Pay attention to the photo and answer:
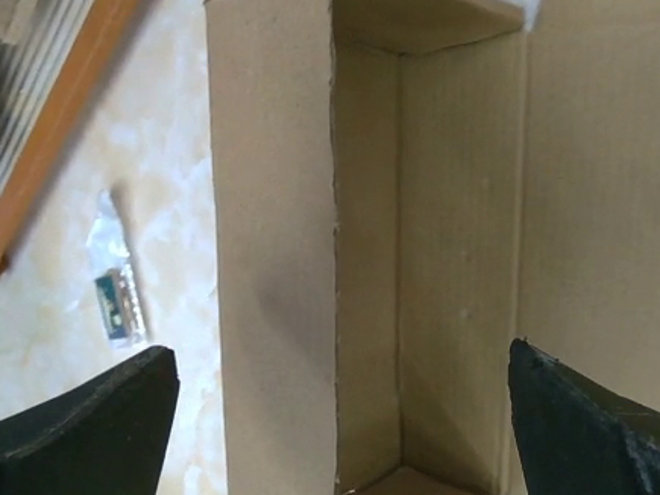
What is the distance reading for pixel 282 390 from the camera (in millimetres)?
163

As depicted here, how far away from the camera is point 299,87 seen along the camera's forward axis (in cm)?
14.6

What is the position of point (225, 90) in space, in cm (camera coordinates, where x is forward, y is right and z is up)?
(16.7, -2.9, 4.3)

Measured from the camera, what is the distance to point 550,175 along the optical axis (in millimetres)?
204

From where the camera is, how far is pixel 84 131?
0.361 m

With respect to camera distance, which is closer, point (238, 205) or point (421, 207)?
point (238, 205)

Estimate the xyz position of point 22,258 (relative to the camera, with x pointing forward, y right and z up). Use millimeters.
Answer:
(427, -222, -8)

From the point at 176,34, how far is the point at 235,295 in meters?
0.186

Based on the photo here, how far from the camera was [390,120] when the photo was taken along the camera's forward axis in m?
0.230

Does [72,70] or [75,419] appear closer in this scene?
[75,419]

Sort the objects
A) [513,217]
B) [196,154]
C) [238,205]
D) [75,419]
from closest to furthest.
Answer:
[75,419]
[238,205]
[513,217]
[196,154]

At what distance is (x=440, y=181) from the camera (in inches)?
8.98

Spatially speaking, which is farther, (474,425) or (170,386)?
(474,425)

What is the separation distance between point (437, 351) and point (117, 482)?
15.5cm

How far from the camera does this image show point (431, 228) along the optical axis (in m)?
0.233

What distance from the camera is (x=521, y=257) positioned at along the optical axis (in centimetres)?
21.3

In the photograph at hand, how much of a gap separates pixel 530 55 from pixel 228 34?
0.343 ft

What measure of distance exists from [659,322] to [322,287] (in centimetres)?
11.6

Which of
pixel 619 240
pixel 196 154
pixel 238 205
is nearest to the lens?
pixel 238 205

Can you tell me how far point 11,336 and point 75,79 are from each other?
23.3 cm

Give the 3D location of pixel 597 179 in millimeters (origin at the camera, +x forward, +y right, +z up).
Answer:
(195, 88, 22)

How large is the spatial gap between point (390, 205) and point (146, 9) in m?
0.180

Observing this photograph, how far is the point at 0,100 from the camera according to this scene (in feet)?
1.269
